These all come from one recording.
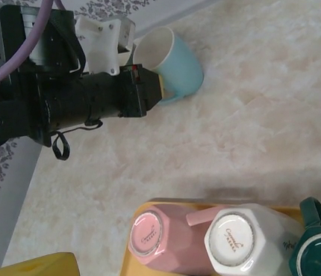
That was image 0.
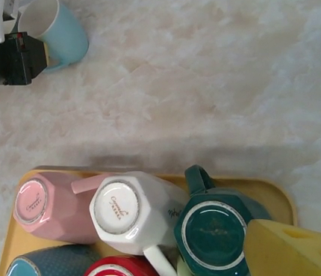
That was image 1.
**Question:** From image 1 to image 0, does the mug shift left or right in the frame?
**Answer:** right

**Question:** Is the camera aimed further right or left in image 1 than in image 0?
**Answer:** right

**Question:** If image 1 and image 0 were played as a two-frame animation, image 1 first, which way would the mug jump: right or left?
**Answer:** right

